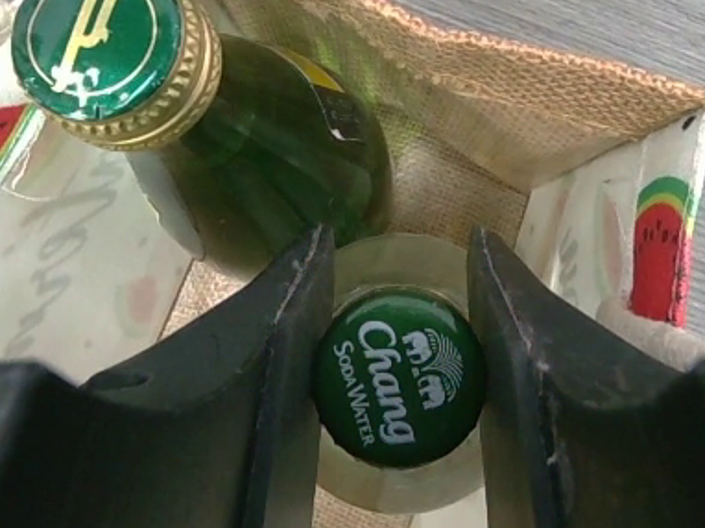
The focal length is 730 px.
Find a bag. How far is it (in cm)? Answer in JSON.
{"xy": [8, 239], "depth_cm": 16.2}
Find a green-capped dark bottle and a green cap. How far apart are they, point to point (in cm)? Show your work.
Green-capped dark bottle: at (250, 146), depth ~ 14.2 cm
Green cap: at (403, 364), depth ~ 10.2 cm
Gap across the image ~ 4.4 cm
Depth gap = 14.2 - 10.2 = 4.0 cm
Total distance = sqrt(gap across the image**2 + depth gap**2) = sqrt(4.4**2 + 4.0**2) = 5.9 cm
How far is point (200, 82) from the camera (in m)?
0.11
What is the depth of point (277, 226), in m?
0.16
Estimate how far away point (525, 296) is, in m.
0.10
